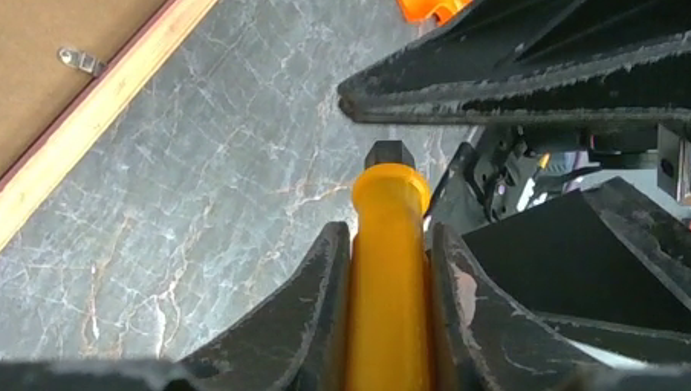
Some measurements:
Query: Along the viewing direction, how far away is the spot at pixel (457, 326), in mm?
Result: 87 mm
Query: Between the spot at pixel (187, 339) and the spot at pixel (457, 326), what's the distance, in mm?
Result: 289 mm
Query: Along the camera's viewing axis, how much farther is the spot at pixel (622, 12) than the spot at pixel (491, 341), in mm?
Result: 51 mm
Query: Estimate how far from the lens the spot at pixel (187, 339) is. Answer in mm.
Result: 355 mm
Query: Depth of the spot at pixel (433, 43) from the viewer, in mm?
Result: 147 mm
